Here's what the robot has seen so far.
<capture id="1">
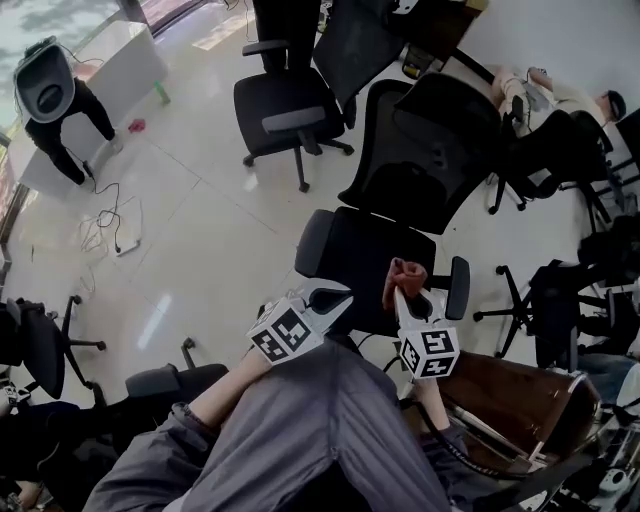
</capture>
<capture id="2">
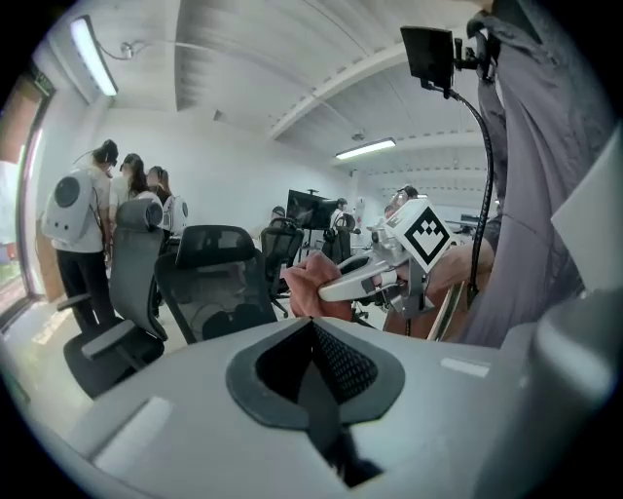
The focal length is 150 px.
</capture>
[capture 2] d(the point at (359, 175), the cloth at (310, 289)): 16.2 ft
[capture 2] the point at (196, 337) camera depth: 1.4 ft
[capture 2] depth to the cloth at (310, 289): 0.7 ft
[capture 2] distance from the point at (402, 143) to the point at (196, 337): 12.9 ft
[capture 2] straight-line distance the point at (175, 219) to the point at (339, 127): 10.0 ft
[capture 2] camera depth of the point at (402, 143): 7.9 ft
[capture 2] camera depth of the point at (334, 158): 12.0 ft
